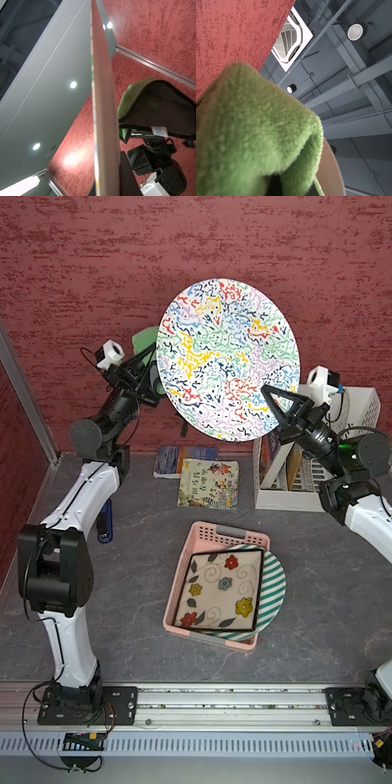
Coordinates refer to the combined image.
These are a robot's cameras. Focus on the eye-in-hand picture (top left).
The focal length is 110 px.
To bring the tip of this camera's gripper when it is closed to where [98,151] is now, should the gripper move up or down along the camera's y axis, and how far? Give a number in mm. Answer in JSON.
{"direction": "up", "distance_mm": 27}

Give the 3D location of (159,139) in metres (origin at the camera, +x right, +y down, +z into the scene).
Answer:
(0.166, 0.103, 0.276)

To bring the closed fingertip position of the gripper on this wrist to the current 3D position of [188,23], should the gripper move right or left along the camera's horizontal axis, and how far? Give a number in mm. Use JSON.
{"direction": "right", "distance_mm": 294}

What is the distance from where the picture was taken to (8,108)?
65.66 inches

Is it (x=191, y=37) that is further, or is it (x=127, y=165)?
(x=191, y=37)

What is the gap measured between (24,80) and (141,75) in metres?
1.560

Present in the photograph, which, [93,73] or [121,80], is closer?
[93,73]

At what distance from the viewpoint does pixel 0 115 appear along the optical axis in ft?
5.380

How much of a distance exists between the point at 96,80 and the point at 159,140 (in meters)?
0.301

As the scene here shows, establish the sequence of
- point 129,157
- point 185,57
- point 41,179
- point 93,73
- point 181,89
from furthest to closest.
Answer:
point 41,179 → point 181,89 → point 185,57 → point 129,157 → point 93,73

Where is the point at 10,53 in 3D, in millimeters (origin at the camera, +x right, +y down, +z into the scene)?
(-1156, -566, 1662)

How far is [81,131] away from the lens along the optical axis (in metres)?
0.842

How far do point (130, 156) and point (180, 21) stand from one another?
46.4 cm

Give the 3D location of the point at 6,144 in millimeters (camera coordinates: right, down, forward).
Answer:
(-1366, 664, 1911)

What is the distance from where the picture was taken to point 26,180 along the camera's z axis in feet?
2.441

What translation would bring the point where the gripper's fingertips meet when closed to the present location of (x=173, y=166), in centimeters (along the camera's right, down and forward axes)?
(19.1, 12.5, 18.1)

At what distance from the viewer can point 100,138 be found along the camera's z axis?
2.02 inches

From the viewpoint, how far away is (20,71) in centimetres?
158.2

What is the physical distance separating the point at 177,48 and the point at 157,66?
0.232m

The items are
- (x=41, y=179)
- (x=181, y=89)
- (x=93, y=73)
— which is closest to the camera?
(x=93, y=73)

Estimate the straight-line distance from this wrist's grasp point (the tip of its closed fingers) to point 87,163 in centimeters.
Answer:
78.5

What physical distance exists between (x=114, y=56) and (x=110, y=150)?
0.861m

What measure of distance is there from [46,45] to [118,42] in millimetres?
1221

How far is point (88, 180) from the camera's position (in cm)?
75.9

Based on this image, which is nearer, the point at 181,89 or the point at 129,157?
the point at 129,157

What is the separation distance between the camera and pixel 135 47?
0.690 metres

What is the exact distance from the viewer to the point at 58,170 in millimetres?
859
